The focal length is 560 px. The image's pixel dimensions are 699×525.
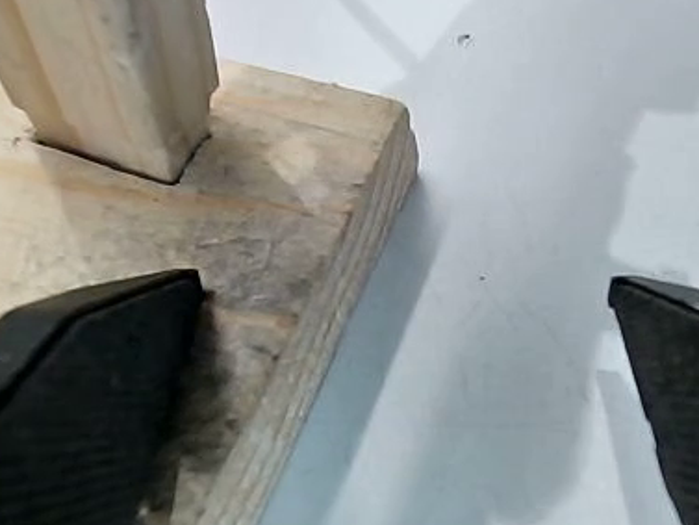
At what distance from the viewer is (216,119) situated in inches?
4.66

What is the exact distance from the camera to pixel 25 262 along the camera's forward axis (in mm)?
105

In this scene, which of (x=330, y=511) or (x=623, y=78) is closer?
(x=330, y=511)

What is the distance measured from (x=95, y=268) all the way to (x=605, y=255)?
0.099m

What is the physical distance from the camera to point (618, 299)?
88 mm

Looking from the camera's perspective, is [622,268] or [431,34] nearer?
[622,268]

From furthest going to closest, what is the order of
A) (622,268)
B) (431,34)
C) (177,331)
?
(431,34), (622,268), (177,331)

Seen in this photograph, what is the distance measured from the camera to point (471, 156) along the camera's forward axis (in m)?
0.131

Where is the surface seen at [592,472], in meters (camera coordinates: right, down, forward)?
(0.043, 0.037, 0.096)

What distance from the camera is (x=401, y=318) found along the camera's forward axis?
11.5 centimetres

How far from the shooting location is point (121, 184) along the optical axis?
11.3 centimetres

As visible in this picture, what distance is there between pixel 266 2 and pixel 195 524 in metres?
0.144

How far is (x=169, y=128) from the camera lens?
0.104 meters

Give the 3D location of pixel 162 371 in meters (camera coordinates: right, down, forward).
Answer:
(-0.027, 0.016, 0.084)

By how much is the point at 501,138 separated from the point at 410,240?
0.036 meters

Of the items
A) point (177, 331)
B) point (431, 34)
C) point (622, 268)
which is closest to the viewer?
point (177, 331)

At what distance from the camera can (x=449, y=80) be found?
0.144 m

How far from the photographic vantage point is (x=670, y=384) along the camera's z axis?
0.076 metres

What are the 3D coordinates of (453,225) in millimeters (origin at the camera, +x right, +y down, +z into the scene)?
(23, -8, 123)

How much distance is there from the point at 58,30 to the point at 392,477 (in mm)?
92

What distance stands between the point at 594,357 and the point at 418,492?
42mm

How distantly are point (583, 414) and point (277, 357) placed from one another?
0.186ft

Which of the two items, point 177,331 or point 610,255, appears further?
point 610,255
